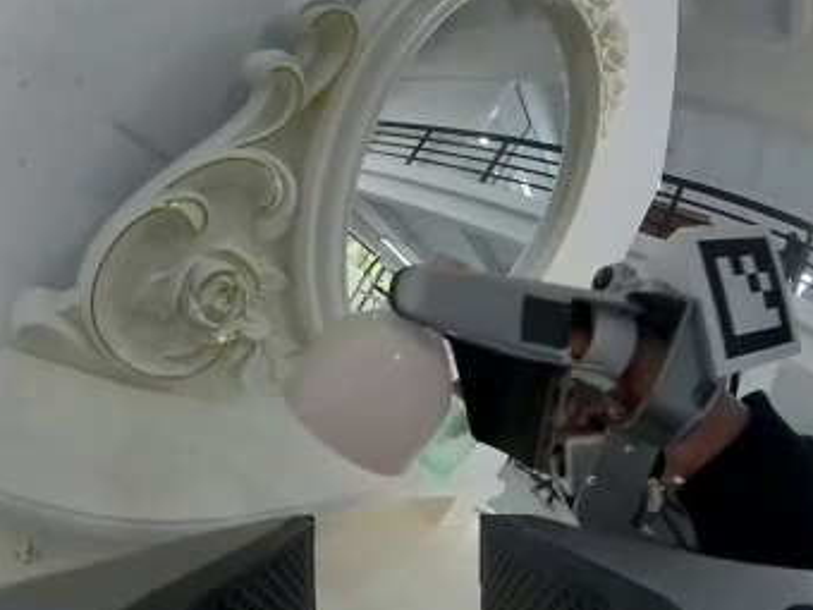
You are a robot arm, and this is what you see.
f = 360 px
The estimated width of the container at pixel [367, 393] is 7.1 centimeters.
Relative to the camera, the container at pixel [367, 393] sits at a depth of 15.2 centimeters.
